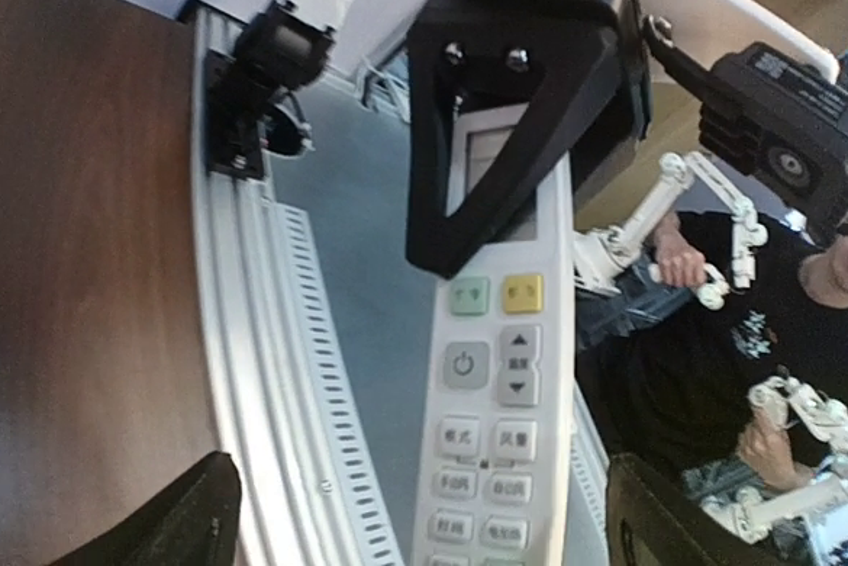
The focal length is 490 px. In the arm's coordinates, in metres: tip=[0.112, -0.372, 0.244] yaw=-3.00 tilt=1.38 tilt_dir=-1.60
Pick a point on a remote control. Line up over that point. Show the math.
Remote control: pixel (499, 427)
Spot straight below the gripper: (146, 564)
Error right in the image ~ 0.015 m
Error up in the image ~ 0.016 m
Image right, in the arm's axes = (cos(yaw), sin(yaw)) = (cos(-3.00), sin(-3.00)) = (-0.990, -0.141)
Image up, in the arm's axes = (-sin(yaw), cos(yaw)) = (0.141, -0.990)
Move = error right * image right + error up * image up = 0.015 * (-0.990, -0.141) + 0.016 * (0.141, -0.990) = (-0.013, -0.018) m
Goal = tip + move = (0.112, -0.372) + (-0.013, -0.018) = (0.099, -0.390) m
Length of the move = sqrt((-0.013)**2 + (-0.018)**2) = 0.022 m
Lined up before moving (within 0.02 m)? 0.022 >= 0.02, so no
